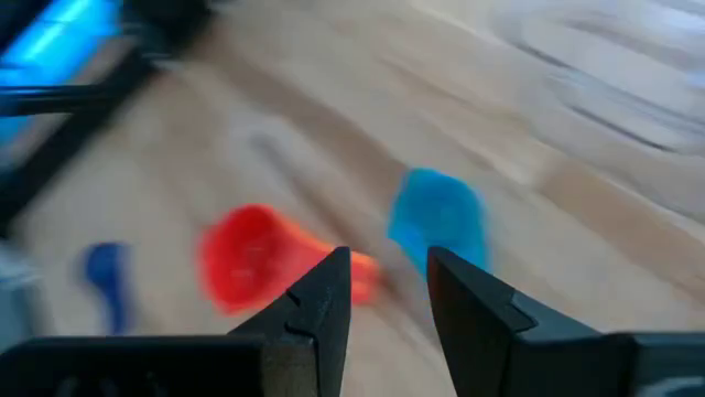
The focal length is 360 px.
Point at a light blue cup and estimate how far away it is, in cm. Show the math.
Pixel: (436, 220)
Endpoints: (389, 225), (482, 217)
Apparent size = √((482 - 389)² + (225 - 217)²) = 93 px
True size ≈ 6.5 cm
Distance from the camera = focal length · true size / apparent size = 360 · 6.5 / 93 = 25.2 cm
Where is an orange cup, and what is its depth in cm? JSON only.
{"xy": [260, 253], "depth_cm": 31.1}
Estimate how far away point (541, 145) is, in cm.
27.4
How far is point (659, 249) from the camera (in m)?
0.226
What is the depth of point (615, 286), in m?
0.227
